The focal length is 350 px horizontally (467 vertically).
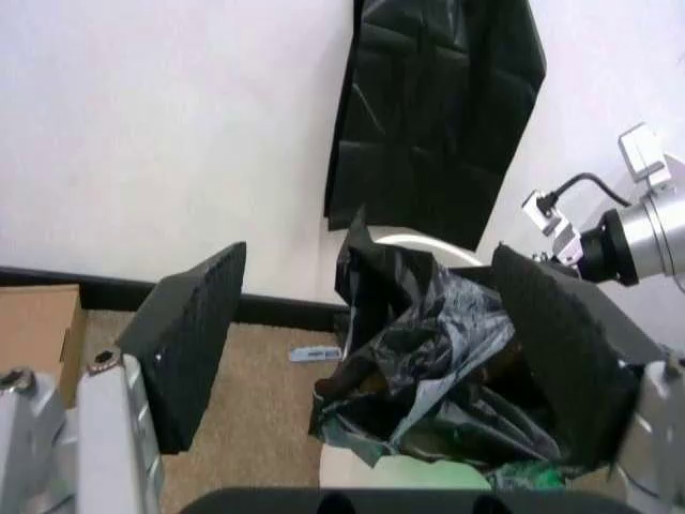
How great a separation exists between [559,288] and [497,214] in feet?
2.105

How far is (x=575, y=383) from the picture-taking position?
92 millimetres

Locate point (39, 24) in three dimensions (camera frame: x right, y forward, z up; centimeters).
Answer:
(-37.4, 42.3, 21.7)

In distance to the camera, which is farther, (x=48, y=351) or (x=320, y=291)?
(x=320, y=291)

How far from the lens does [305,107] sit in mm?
528

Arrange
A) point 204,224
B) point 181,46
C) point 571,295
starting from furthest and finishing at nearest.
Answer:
1. point 204,224
2. point 181,46
3. point 571,295

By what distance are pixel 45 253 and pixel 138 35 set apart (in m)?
0.310

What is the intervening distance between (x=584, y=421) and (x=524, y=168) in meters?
0.650

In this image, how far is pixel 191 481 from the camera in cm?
46.5

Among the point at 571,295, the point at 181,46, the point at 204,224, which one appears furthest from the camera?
the point at 204,224

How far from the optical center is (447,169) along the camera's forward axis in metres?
0.583

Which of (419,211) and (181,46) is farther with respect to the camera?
(419,211)

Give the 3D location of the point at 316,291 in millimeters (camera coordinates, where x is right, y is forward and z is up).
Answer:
(-52, 684, -47)

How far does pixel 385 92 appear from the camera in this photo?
503 mm

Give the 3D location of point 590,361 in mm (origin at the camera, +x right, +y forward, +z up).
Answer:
(62, 87, -19)

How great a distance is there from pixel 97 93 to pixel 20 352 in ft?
0.908

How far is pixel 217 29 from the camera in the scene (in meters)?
0.461

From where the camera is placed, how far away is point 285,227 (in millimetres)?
608

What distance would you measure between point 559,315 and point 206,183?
1.764 feet

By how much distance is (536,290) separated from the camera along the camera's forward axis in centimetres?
10.8

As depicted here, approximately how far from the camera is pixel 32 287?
0.522 m

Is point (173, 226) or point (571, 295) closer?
point (571, 295)

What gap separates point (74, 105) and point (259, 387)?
0.412 metres
